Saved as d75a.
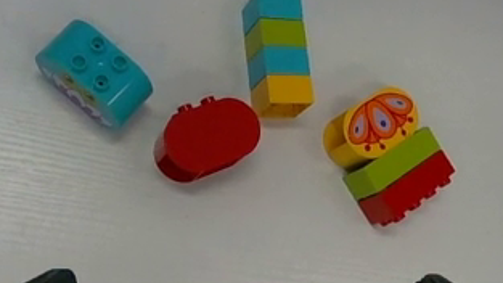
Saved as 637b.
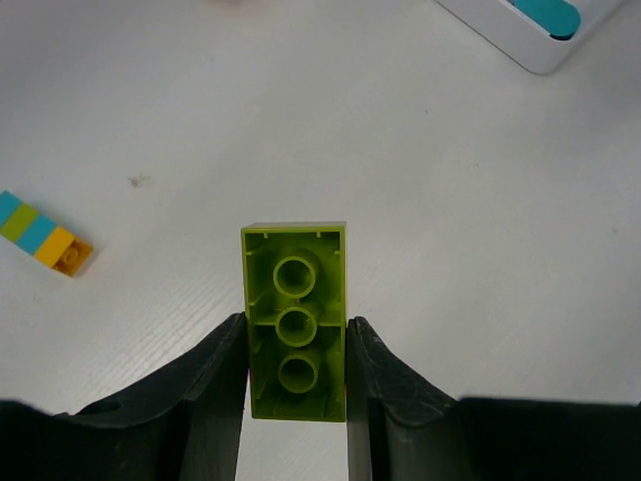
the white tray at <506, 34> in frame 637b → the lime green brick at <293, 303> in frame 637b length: 15.6 in
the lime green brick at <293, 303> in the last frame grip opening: 1.2 in
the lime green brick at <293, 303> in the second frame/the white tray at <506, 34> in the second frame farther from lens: the white tray
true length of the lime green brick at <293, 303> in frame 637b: 2.4 in
